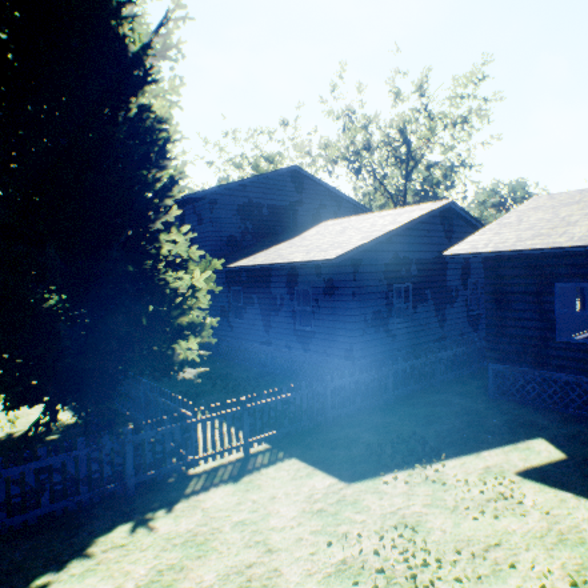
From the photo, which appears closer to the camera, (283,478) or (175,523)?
(175,523)

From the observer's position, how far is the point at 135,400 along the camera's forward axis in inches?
482

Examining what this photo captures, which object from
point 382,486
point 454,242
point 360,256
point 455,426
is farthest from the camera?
point 454,242

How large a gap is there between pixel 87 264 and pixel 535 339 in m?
11.8

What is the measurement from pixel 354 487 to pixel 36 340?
8037 millimetres

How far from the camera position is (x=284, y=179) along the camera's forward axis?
24.4 metres

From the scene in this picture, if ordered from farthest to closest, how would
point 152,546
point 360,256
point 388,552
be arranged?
1. point 360,256
2. point 152,546
3. point 388,552

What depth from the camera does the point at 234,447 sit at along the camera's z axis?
980 centimetres

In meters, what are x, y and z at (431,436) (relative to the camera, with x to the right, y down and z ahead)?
(3.37, 3.46, 10.15)

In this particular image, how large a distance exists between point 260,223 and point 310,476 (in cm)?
1682

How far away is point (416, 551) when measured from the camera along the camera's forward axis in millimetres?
6073

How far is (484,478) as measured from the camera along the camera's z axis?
26.1 ft

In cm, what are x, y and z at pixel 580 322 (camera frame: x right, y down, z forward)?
(1221, 118, 1705)

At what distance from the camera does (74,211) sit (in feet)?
36.9

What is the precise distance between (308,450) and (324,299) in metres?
6.16

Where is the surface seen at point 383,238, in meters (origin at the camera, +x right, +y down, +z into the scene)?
(3.02, -1.88, 13.99)

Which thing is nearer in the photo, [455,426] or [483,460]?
[483,460]

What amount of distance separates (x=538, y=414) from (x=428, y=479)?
505 centimetres

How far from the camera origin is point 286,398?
10.6 meters

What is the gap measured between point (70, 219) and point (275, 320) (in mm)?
8654

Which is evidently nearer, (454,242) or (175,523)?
(175,523)

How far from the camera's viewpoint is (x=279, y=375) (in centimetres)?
1749

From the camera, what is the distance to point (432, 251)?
16.5 m
